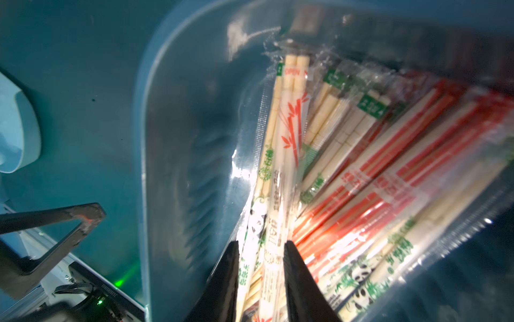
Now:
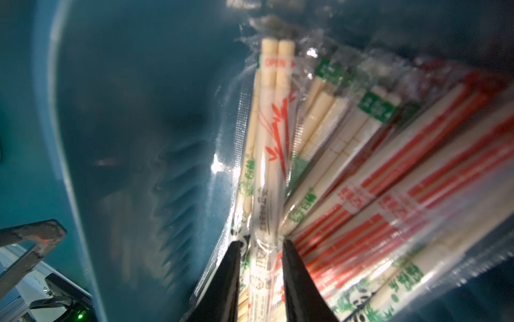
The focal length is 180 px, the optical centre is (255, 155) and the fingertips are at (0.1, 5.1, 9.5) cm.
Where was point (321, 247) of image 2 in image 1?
[327, 224]
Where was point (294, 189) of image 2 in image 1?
[305, 175]
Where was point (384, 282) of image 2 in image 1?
[381, 259]
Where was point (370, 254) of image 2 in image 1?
[368, 228]
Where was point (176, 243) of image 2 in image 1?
[197, 228]
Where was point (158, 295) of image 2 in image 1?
[179, 276]
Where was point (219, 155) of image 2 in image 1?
[239, 148]
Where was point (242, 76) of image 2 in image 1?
[263, 81]
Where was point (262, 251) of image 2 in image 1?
[275, 229]
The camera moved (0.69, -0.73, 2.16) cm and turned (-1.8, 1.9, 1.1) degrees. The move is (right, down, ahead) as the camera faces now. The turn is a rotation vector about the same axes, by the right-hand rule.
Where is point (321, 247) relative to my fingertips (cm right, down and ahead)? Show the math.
In image 1: (327, 224)
Lens distortion: small
Corrected for the turn = (327, 224) rotated by (1.8, -1.9, -1.1) degrees = (321, 215)
Shift in y = 215 − 247 = -32 px
Pixels from centre = 215 − 155 = 60 px
Depth = (focal length × move down − pixels from centre × move ahead) ÷ shift = (180 × (-0.73) − 60 × 2.16) ÷ (-32) = (-131.4 − 129.6) ÷ (-32) = -261 ÷ (-32) = 8.2 cm
Right of the camera ≈ 3.0 cm
Down from the camera ≈ 3.9 cm
From the fingertips = (right, down, depth) − fingertips = (3.0, 3.9, 8.2) − (0.1, 5.1, 9.5) = (2.9, -1.2, -1.3) cm
Between the fingers? maybe
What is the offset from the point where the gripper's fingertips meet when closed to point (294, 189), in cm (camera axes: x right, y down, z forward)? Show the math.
In image 1: (305, 175)
Lens distortion: small
Corrected for the turn = (305, 175) rotated by (1.8, -1.9, -1.1) degrees = (299, 168)
Shift in y = 168 − 189 = -21 px
Pixels from centre = 168 − 155 = 13 px
Depth = (focal length × move down − pixels from centre × move ahead) ÷ shift = (180 × (-0.73) − 13 × 2.16) ÷ (-21) = (-131.4 − 28.08) ÷ (-21) = -159.48 ÷ (-21) = 7.6 cm
Right of the camera = (x − centre x) × depth ÷ focal length = (294 − 255) × 7.6 ÷ 180 = 1.6 cm
Down from the camera = (y − centre y) × depth ÷ focal length = (189 − 155) × 7.6 ÷ 180 = 1.4 cm
From the fingertips = (right, down, depth) − fingertips = (1.6, 1.4, 7.6) − (0.1, 5.1, 9.5) = (1.5, -3.7, -1.9) cm
Between the fingers? no
